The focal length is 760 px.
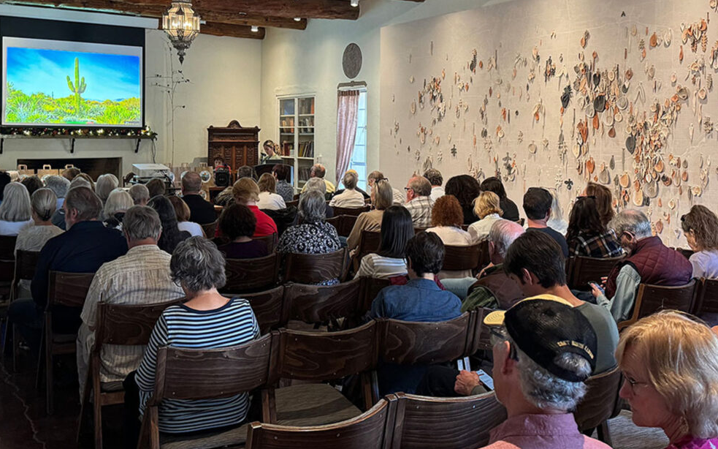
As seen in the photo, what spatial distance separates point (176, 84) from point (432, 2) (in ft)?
21.1

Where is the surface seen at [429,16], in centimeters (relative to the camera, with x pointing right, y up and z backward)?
(103, 302, -1104)

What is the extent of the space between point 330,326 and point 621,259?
199 centimetres

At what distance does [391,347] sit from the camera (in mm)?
3005

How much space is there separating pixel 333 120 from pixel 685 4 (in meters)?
7.75

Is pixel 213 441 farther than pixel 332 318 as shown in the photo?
No

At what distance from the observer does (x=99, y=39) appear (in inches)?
555

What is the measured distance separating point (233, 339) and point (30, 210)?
11.8 ft

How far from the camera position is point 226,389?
266 centimetres

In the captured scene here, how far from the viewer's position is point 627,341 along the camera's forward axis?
1700 mm

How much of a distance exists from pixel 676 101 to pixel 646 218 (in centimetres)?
338

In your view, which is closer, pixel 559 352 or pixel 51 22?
pixel 559 352

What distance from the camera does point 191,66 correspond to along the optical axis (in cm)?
1545

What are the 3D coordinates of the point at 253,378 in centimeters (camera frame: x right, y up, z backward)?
(-38, -55, -271)

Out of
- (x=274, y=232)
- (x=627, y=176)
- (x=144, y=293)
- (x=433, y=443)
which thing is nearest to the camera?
(x=433, y=443)

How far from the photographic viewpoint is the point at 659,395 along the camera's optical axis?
1.62 meters

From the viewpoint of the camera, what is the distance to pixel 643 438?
2.85 meters

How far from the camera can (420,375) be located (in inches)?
125

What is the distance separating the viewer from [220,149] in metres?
15.5

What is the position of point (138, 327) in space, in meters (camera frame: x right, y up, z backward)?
(-0.97, -0.45, -3.33)

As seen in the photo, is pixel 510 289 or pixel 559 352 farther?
pixel 510 289

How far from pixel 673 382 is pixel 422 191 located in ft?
18.0

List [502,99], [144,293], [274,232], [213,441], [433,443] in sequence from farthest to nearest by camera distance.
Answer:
1. [502,99]
2. [274,232]
3. [144,293]
4. [213,441]
5. [433,443]
